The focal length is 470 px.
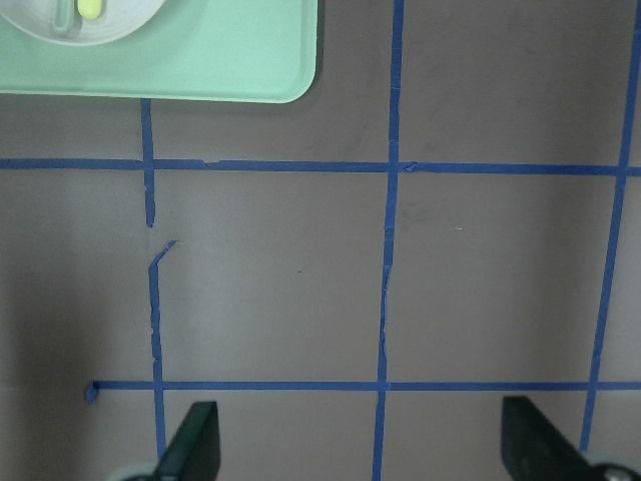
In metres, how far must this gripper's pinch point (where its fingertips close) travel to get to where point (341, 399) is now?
0.377

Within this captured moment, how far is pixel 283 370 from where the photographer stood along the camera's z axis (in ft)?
1.674

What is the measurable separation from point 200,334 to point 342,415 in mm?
182

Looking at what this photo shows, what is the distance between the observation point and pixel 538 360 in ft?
1.690

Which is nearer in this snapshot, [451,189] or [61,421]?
[451,189]

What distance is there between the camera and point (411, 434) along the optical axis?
53.0 centimetres

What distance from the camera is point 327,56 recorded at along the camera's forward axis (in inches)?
17.52

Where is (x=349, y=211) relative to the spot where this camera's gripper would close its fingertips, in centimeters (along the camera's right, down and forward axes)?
(1.6, -8.9, 31.6)

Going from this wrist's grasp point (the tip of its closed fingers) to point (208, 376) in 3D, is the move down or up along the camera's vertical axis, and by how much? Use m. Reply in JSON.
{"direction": "down", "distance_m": 0.089}

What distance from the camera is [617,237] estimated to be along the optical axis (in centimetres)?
48.9

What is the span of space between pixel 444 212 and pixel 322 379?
0.223 metres

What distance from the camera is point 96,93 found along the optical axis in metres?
0.441

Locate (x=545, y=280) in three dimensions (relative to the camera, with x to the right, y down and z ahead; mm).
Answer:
(239, 41, 497)

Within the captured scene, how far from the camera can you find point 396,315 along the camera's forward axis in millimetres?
500

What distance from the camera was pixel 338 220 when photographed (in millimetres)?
478

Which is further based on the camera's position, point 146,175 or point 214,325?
point 214,325

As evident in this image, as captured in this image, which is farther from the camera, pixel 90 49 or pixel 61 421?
pixel 61 421

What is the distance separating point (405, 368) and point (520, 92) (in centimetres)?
30.9

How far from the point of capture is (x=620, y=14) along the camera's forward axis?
17.46 inches

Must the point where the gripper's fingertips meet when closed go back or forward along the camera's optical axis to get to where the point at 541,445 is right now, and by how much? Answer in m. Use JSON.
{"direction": "back", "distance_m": 0.041}

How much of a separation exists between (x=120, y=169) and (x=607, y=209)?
499 millimetres

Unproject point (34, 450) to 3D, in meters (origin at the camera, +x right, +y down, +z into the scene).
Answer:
(-0.325, 0.236, 0.523)

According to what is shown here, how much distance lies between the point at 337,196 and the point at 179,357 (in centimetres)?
24.3

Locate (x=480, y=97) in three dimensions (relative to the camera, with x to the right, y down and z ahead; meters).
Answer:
(0.155, -0.142, 0.456)

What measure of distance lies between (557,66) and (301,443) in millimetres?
479
